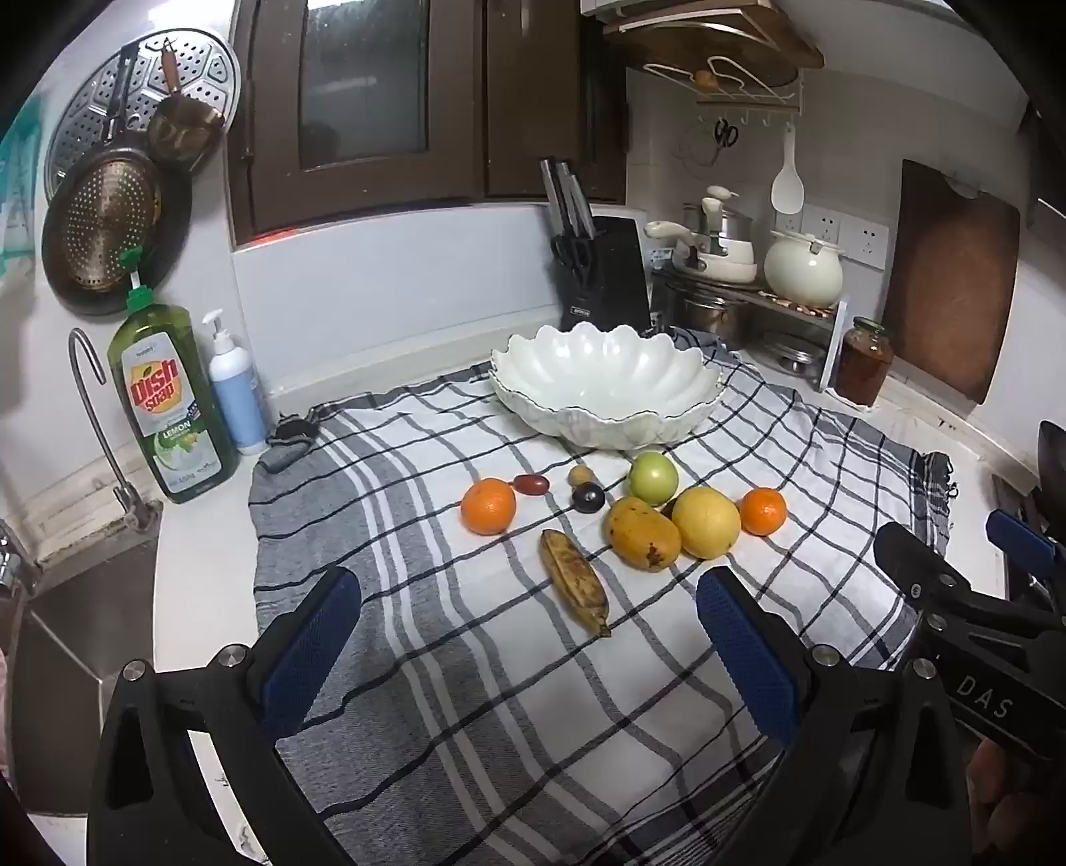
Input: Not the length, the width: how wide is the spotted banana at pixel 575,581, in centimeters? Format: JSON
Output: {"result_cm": 2.9}
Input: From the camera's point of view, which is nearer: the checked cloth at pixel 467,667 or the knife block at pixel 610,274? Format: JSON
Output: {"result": "checked cloth"}
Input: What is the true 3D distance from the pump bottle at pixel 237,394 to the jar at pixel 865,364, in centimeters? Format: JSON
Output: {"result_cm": 92.3}
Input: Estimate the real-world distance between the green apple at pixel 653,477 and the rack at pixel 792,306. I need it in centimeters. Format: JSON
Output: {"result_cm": 50.2}
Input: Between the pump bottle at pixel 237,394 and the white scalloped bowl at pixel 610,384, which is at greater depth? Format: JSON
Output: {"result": "white scalloped bowl"}
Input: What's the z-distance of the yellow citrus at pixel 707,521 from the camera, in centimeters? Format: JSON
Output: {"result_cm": 29.1}
